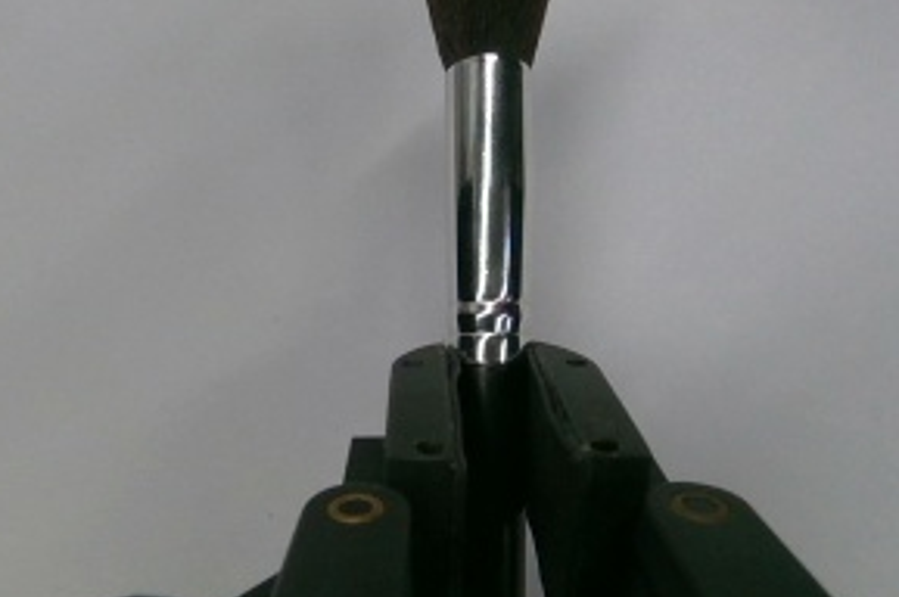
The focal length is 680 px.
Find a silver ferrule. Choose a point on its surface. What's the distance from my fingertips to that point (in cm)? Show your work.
Where the fingertips would meet: at (478, 407), depth ≈ 11.4 cm
Silver ferrule: at (486, 76), depth ≈ 8.9 cm
Ahead = object depth - fingertip depth = 8.9 - 11.4 = -2.5 cm
Right of the fingertips ≈ -0.1 cm
Down from the fingertips ≈ -4.5 cm
Distance = √(ahead² + right² + down²) = √((-2.5)² + (-0.1)² + (-4.5)²) = 5.1 cm
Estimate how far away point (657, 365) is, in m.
0.137
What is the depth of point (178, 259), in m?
0.149
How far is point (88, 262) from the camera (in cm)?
15.0
